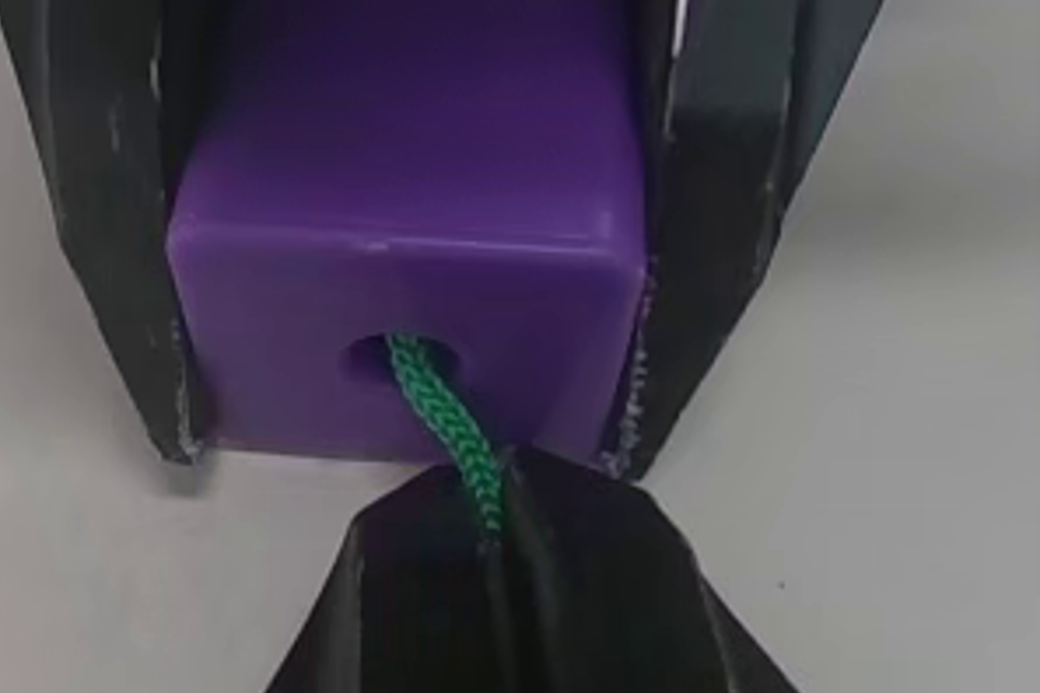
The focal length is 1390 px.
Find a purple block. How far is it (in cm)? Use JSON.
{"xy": [414, 155], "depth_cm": 8.8}
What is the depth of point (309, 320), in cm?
9.3
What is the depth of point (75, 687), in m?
0.10
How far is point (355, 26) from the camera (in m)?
0.10
